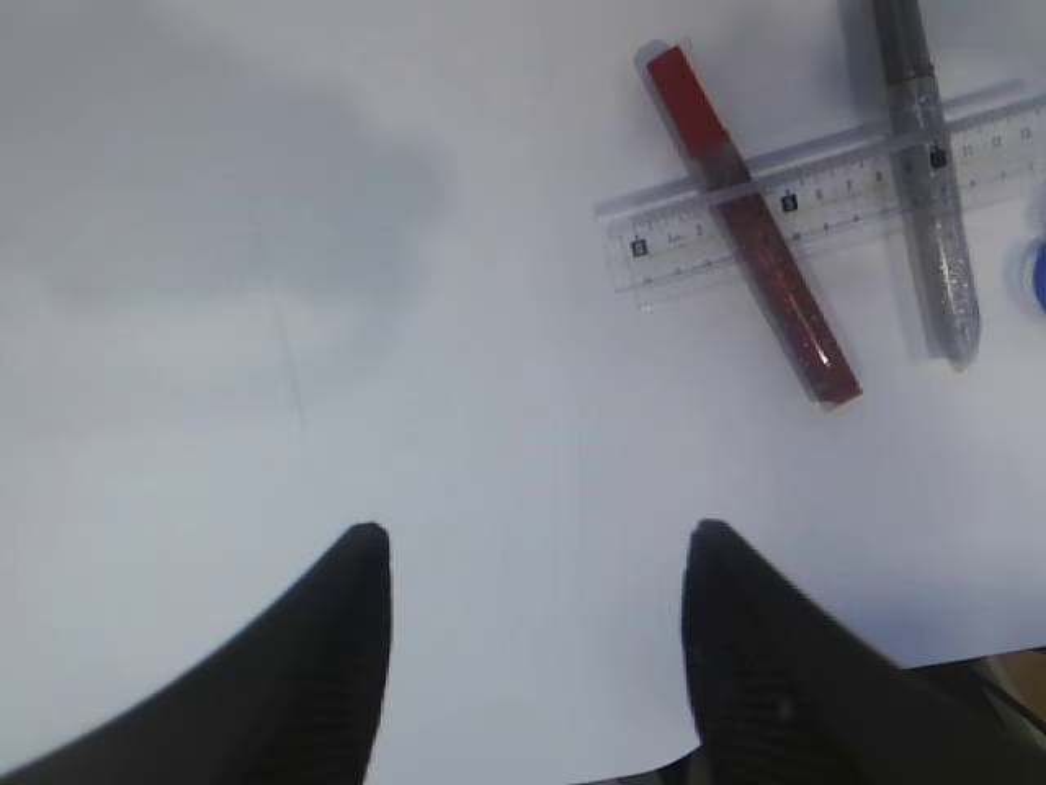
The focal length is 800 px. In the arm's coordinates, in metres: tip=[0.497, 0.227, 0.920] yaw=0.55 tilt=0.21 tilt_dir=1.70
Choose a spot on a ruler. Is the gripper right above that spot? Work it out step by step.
Ruler: pixel (837, 200)
Where the gripper would land: (493, 380)
Gap right in the image: about 0.112 m
Gap up in the image: about 0.060 m
Image right, in the arm's axes = (cos(yaw), sin(yaw)) = (cos(0.55), sin(0.55)) = (0.853, 0.523)
Image up, in the arm's axes = (-sin(yaw), cos(yaw)) = (-0.523, 0.853)
Move = gap right * image right + gap up * image up = 0.112 * (0.853, 0.523) + 0.060 * (-0.523, 0.853) = (0.064, 0.110) m
New position = tip + move = (0.497, 0.227) + (0.064, 0.110) = (0.561, 0.337) m
Length of the move = sqrt(0.064^2 + 0.110^2) = 0.127 m
Lined up (within 0.02 m)? 0.127 >= 0.02, so no
